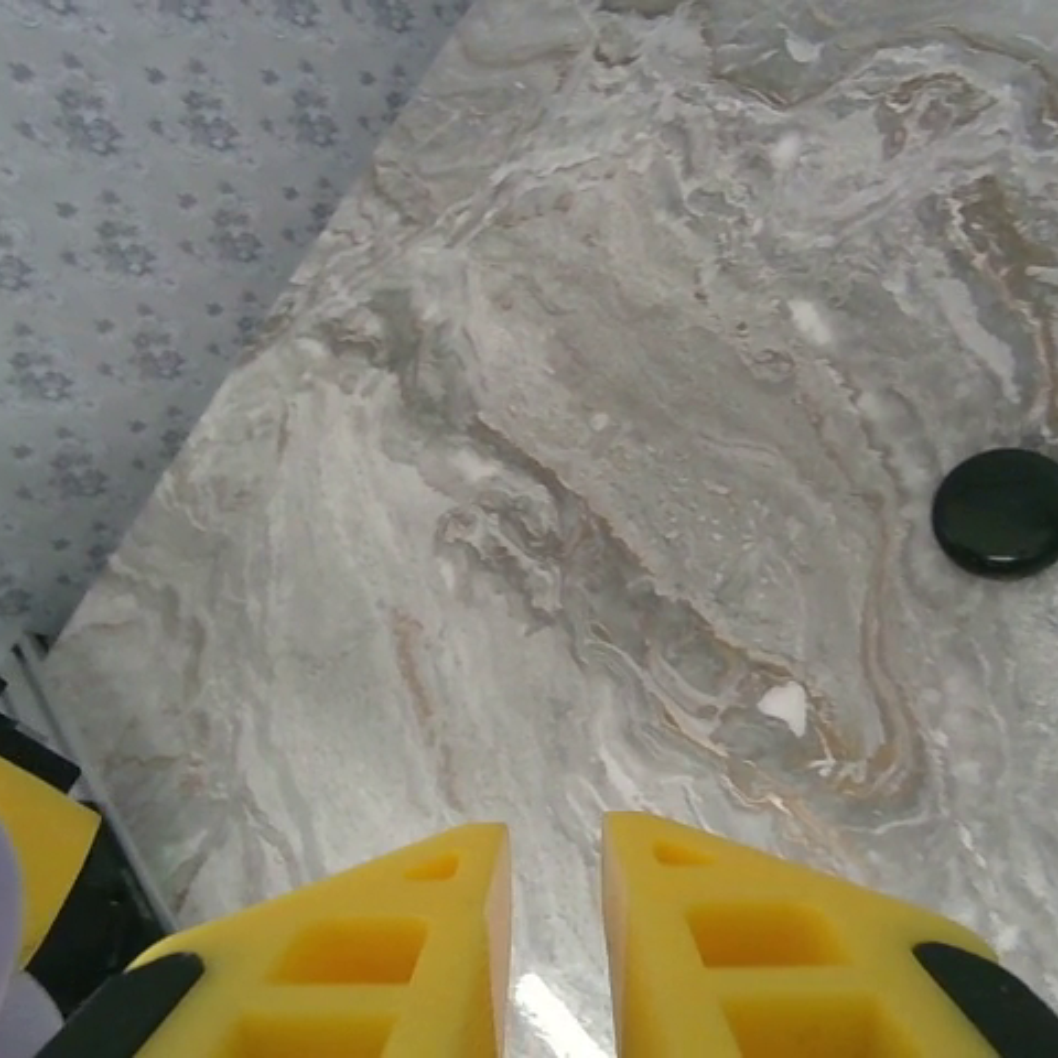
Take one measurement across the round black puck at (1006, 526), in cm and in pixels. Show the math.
Physical size ~ 4.8 cm
Endpoints: (1006, 448), (1006, 578)
Apparent size = 578 - 448 = 130 px
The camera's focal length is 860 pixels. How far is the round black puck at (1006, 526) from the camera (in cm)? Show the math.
Depth = focal length * physical size / apparent size = 860 * 4.8 / 130 = 31.8 cm
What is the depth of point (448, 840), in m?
0.084
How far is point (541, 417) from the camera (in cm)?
47.4
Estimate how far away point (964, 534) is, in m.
0.309
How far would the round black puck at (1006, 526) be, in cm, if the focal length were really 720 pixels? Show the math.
Depth = focal length * physical size / apparent size = 720 * 4.8 / 130 = 26.6 cm
